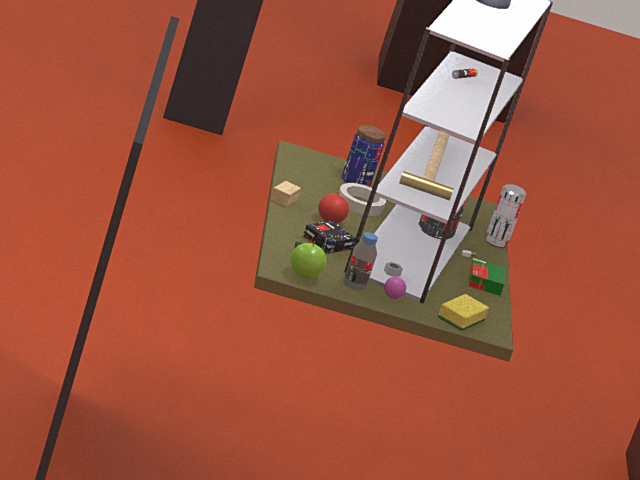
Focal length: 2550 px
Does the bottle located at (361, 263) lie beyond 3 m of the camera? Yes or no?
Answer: Yes
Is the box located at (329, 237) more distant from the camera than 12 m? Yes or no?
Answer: No
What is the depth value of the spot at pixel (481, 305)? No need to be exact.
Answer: About 5.2 m.
